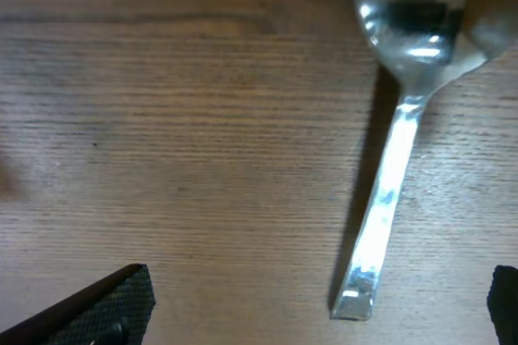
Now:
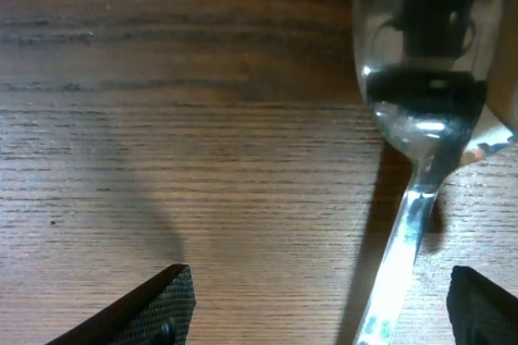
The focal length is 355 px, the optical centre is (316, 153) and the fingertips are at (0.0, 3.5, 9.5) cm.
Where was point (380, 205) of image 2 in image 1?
[375, 131]
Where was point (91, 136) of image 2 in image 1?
[132, 65]
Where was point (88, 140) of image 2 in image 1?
[129, 69]
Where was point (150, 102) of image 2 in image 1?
[181, 34]
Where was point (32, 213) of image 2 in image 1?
[77, 136]
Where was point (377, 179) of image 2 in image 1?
[372, 107]
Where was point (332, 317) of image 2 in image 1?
[332, 239]
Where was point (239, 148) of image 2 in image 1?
[256, 77]
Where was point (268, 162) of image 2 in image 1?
[280, 90]
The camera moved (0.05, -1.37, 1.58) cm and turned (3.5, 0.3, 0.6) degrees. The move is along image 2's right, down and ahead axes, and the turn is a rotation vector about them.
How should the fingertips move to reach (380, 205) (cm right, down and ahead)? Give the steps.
Match in image 1: (375, 131)
Lens distortion: small
Corrected for the turn = (375, 131) rotated by (-3.5, -0.3, -0.6) degrees = (373, 152)
Disparity in y = 152 - 205 = -53 px
Pixels from centre = 152 - 153 = -1 px
Depth = (focal length × move down - pixels from centre × move ahead) / disparity = (355 × (-1.37) - (-1) × 1.58) / (-53) = (-486.35 - (-1.58)) / (-53) = -484.77 / (-53) = 9.1 cm
Right of the camera = (x - centre x) × depth / focal length = (380 - 316) × 9.1 / 355 = 1.6 cm
Down from the camera = (y - centre y) × depth / focal length = (205 - 153) × 9.1 / 355 = 1.3 cm
From the fingertips = (right, down, depth) - fingertips = (1.6, 1.3, 9.1) - (0.0, 3.5, 9.5) = (1.6, -2.2, -0.4) cm
If I closed now, would that point be between the fingertips? no
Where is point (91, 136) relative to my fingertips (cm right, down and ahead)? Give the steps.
Match in image 1: (132, 65)
Lens distortion: small
Corrected for the turn = (132, 65) rotated by (-3.5, -0.3, -0.6) degrees = (131, 89)
Disparity in y = 89 - 136 = -47 px
Pixels from centre = 89 - 153 = -64 px
Depth = (focal length × move down - pixels from centre × move ahead) / disparity = (355 × (-1.37) - (-64) × 1.58) / (-47) = (-486.35 - (-101.12)) / (-47) = -385.23 / (-47) = 8.2 cm
Right of the camera = (x - centre x) × depth / focal length = (91 - 316) × 8.2 / 355 = -5.2 cm
Down from the camera = (y - centre y) × depth / focal length = (136 - 153) × 8.2 / 355 = -0.4 cm
From the fingertips = (right, down, depth) - fingertips = (-5.2, -0.4, 8.2) - (0.0, 3.5, 9.5) = (-5.2, -3.9, -1.3) cm
If I closed now, would that point be between the fingertips? no
